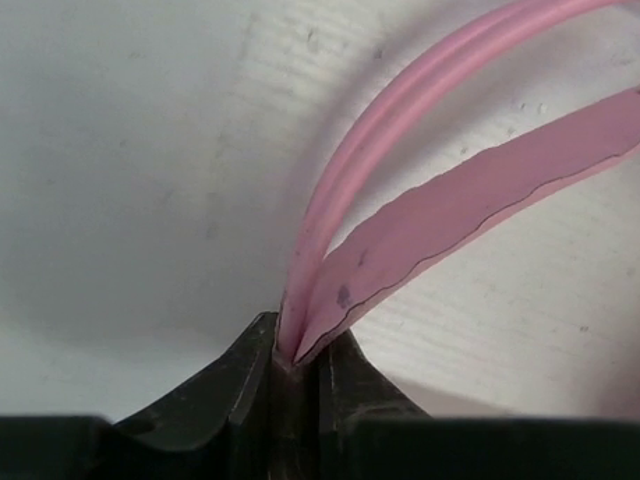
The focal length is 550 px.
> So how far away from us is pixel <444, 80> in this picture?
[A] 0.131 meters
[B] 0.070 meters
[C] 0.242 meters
[A]
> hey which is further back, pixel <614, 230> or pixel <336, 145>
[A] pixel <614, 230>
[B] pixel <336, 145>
[A]
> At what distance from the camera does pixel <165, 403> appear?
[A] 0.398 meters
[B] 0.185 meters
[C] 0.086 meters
[C]
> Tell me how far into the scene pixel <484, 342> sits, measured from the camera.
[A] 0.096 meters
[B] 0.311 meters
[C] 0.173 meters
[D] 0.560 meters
[C]
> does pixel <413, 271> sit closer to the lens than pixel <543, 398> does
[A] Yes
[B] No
[A]
